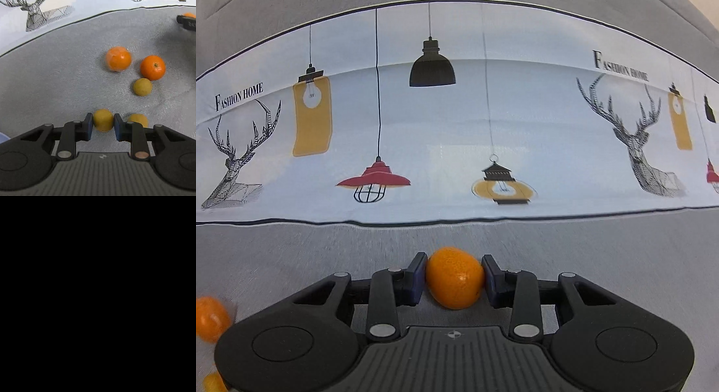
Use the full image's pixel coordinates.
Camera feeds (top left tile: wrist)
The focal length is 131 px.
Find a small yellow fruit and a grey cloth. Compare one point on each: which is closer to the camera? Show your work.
Small yellow fruit: pixel (103, 120), depth ~ 13.5 cm
Grey cloth: pixel (37, 81), depth ~ 19.7 cm
Comparison: 13.5 < 19.7
Answer: small yellow fruit
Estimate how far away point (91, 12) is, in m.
0.25
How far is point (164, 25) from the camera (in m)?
0.23
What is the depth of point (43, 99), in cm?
18.7
